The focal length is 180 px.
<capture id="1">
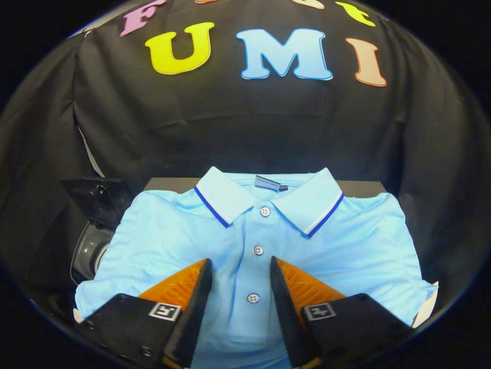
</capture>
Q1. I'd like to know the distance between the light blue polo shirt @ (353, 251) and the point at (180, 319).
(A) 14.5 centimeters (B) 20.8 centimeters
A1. A

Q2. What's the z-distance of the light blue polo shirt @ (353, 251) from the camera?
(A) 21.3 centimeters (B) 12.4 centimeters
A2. B

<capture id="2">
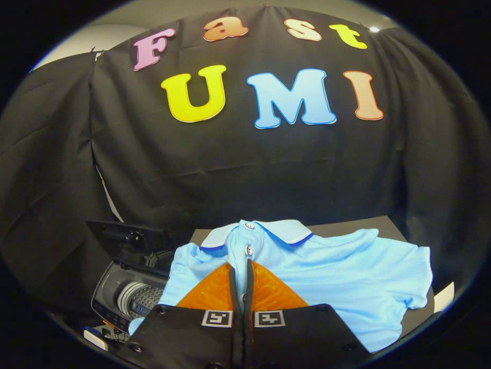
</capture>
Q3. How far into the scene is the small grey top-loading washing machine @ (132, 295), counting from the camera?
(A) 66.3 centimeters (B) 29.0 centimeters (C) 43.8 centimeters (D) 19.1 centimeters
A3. C

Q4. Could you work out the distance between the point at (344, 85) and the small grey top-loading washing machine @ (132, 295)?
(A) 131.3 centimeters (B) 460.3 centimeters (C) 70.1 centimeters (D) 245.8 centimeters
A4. A

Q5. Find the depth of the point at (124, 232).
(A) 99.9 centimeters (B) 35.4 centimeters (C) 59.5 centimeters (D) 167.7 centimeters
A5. B

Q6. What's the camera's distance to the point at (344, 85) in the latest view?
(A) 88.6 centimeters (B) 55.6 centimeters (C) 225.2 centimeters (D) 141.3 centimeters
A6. B

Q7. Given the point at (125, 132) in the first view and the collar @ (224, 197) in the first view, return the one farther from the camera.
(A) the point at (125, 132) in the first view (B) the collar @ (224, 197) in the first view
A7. A

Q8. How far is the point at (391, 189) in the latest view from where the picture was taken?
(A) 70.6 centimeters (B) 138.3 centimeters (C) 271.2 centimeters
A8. A

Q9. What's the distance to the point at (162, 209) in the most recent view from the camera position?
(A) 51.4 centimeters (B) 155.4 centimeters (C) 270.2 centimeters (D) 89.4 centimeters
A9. D

